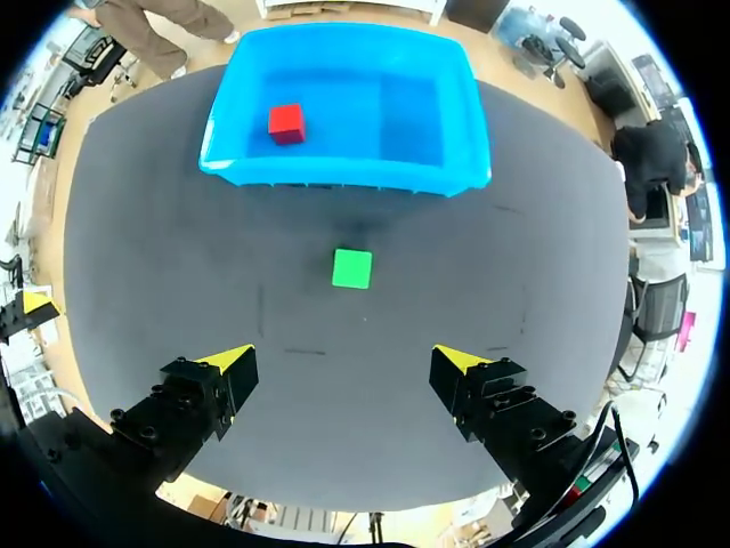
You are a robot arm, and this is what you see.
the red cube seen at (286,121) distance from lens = 184 millimetres
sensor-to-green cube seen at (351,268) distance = 197 millimetres
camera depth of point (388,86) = 214 millimetres
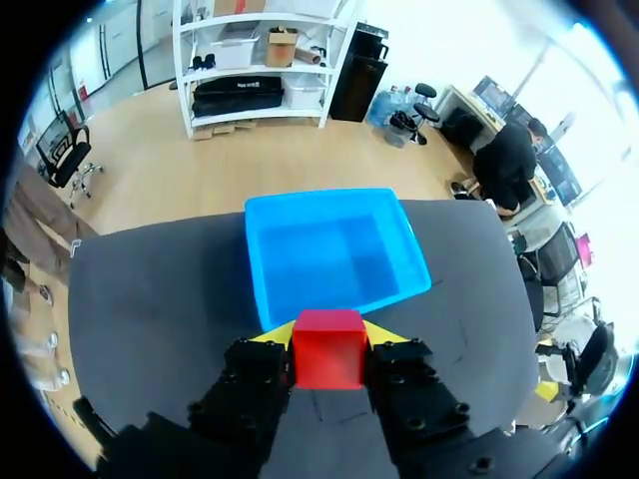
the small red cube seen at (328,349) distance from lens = 90 millimetres
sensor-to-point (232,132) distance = 1354 millimetres
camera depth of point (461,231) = 434 millimetres
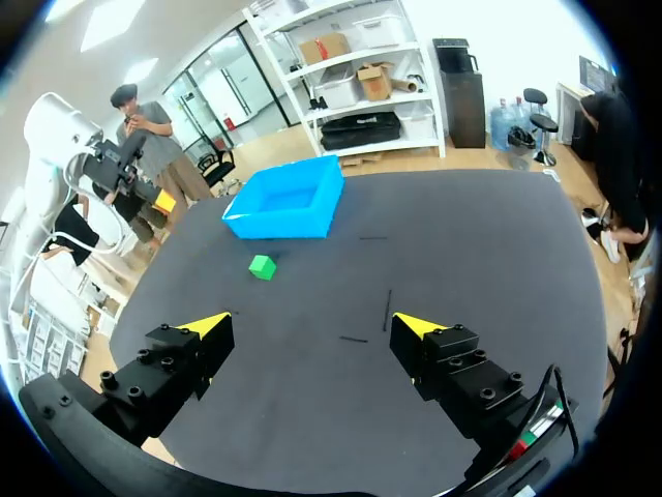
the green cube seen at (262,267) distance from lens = 358 millimetres
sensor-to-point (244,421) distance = 212 millimetres
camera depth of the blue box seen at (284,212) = 358 millimetres
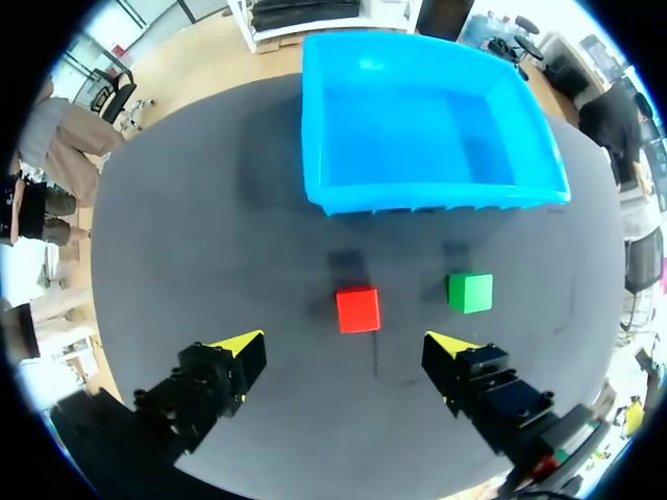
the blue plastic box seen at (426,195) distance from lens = 113 millimetres
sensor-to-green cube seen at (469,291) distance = 150 millimetres
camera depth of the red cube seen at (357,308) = 152 millimetres
